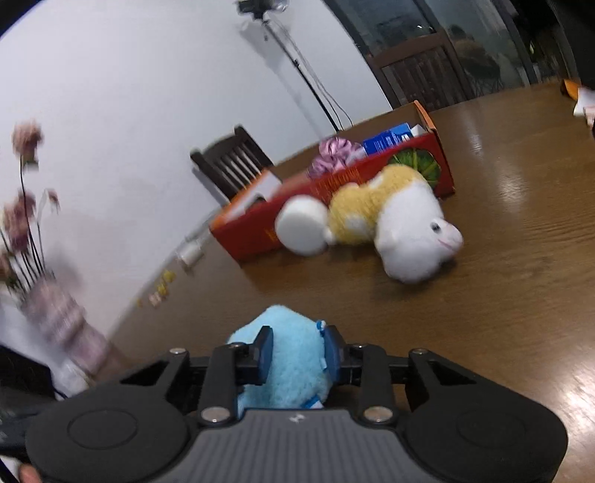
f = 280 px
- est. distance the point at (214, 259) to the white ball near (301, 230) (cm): 28.0
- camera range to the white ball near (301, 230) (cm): 28.8
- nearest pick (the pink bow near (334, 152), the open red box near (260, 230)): open red box
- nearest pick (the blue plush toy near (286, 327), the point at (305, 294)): blue plush toy near (286, 327)
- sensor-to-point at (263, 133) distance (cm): 136.8
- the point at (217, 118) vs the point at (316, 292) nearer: point at (316, 292)
